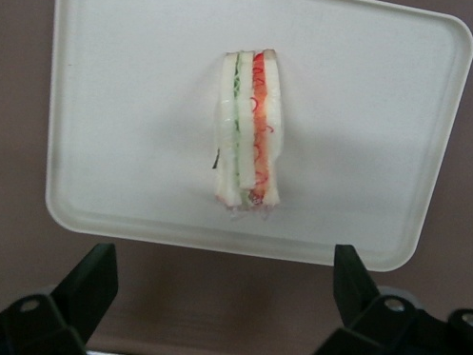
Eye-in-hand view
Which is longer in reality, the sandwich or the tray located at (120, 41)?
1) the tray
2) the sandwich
1
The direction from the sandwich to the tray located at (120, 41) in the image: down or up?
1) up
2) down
1
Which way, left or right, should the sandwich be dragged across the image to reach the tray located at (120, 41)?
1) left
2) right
1
